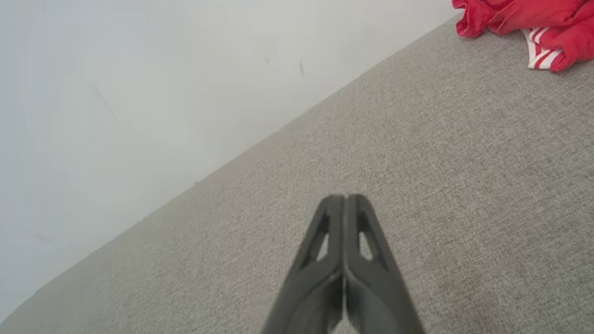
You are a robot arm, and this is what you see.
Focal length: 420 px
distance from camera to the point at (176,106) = 60.2 cm
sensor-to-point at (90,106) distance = 61.0 cm
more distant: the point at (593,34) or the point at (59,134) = the point at (59,134)
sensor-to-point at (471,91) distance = 24.8 cm
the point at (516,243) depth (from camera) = 16.0 cm
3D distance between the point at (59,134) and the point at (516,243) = 64.3 cm
